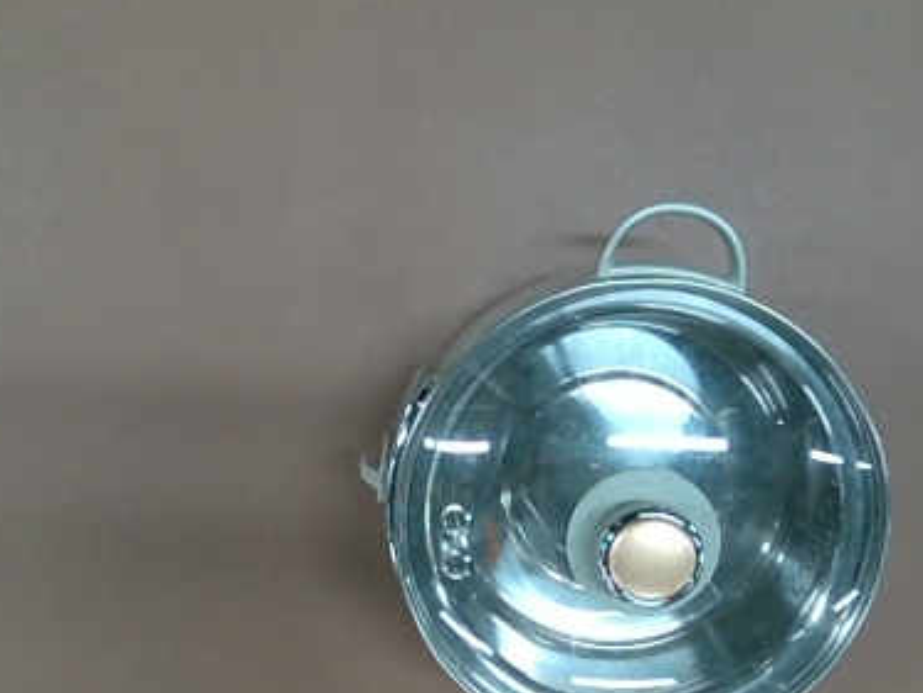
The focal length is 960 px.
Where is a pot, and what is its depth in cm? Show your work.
Position in the image: (630, 482)
Opposite edges: (441, 660), (832, 363)
Size in the image = sqrt((832 - 441)^2 + (660 - 363)^2) = 491 px
Real size: about 24.0 cm
Distance = focal length * real size / size in the image = 960 * 24.0 / 491 = 46.9 cm
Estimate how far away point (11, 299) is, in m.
0.598
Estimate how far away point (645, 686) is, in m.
0.523
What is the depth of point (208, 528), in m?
0.617
